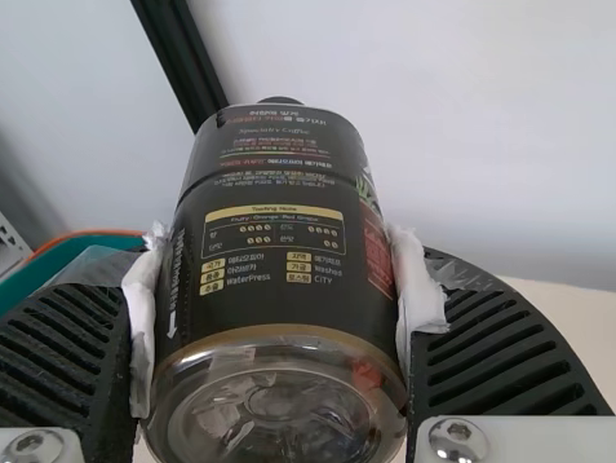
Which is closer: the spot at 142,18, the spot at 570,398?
the spot at 570,398
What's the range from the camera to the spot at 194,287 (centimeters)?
9.8cm
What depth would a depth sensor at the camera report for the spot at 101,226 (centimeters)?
107.3cm
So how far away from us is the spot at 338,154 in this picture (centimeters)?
12.9cm
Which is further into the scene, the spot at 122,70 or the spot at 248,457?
the spot at 122,70
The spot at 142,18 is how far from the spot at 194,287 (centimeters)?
52.3cm
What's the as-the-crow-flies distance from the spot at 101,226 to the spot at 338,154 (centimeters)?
104.2cm
